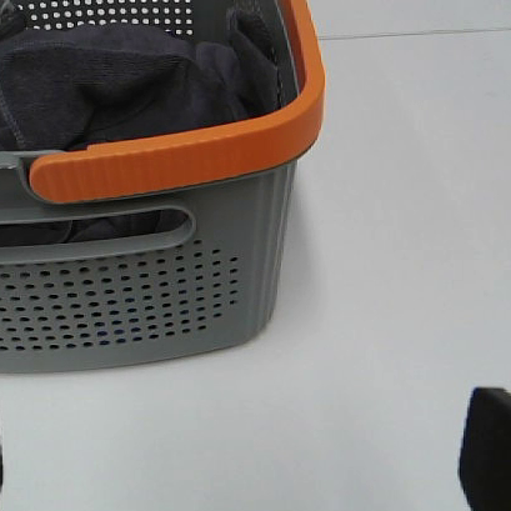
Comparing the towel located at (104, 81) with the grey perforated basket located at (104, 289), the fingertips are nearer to the grey perforated basket.
